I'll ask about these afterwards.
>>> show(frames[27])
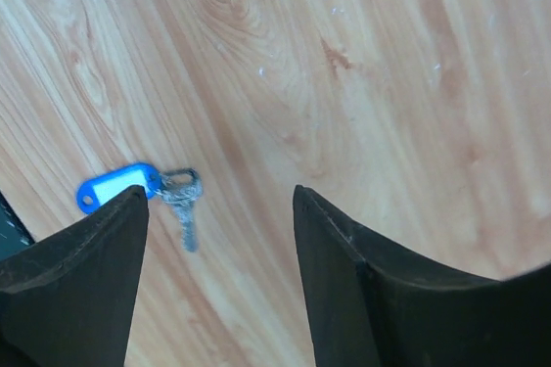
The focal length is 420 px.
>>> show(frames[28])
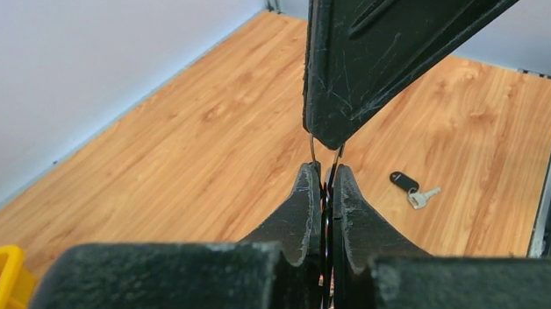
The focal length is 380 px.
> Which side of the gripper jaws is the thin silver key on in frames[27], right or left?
left
